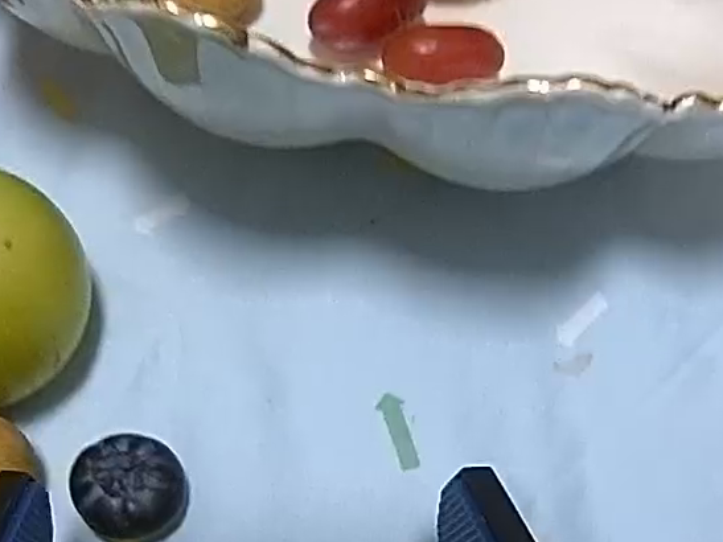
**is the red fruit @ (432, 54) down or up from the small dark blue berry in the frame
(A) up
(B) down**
A

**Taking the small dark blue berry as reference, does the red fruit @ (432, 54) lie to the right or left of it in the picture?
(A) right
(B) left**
A

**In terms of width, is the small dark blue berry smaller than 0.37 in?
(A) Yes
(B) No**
B

